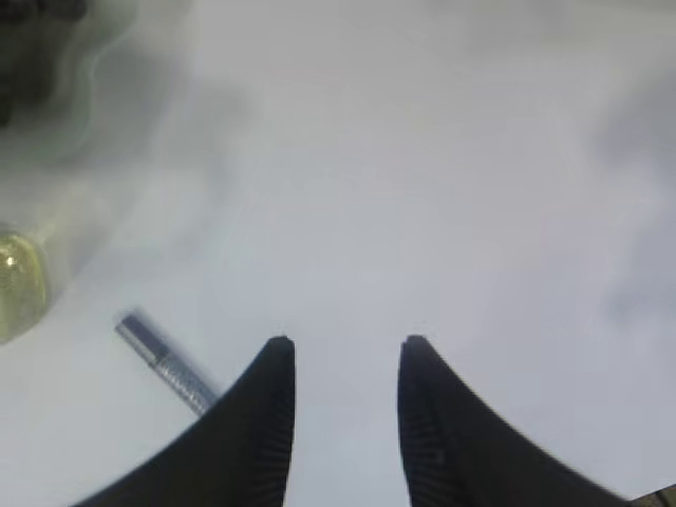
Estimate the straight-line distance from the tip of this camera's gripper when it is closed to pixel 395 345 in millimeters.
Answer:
226

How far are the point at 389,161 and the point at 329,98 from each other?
0.054 meters

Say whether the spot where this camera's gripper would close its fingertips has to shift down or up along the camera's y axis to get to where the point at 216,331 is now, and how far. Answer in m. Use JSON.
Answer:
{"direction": "down", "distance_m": 0.028}

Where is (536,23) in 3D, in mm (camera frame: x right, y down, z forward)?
(127, -137, 337)

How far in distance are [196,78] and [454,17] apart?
165mm

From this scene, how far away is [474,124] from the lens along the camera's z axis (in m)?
0.337

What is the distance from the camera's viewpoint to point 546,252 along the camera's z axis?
1.143 feet

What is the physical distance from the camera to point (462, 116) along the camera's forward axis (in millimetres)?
335

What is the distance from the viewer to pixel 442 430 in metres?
0.080

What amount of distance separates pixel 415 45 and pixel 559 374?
0.239 meters

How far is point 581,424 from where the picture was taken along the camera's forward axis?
0.361 meters

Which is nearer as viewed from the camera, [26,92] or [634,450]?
[26,92]

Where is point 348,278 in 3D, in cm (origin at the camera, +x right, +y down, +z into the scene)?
(0.6, 2.7, 33.3)

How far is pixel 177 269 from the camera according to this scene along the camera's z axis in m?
0.320

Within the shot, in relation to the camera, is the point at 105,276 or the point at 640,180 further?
the point at 640,180

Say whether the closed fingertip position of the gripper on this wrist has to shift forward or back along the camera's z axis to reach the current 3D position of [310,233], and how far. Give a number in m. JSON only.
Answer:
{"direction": "forward", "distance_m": 0.208}

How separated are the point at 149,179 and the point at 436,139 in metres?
0.180

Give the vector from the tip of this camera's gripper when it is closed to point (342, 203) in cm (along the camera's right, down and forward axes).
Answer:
(0.0, -5.3, 20.9)

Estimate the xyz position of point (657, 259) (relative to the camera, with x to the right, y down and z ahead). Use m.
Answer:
(0.218, 0.016, 0.358)

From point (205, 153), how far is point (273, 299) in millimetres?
99

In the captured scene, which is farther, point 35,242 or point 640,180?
point 640,180

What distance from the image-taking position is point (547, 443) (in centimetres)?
35.9

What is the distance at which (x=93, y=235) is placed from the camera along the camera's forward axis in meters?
0.313

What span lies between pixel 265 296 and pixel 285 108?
11.8 centimetres

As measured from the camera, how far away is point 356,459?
34.4 centimetres
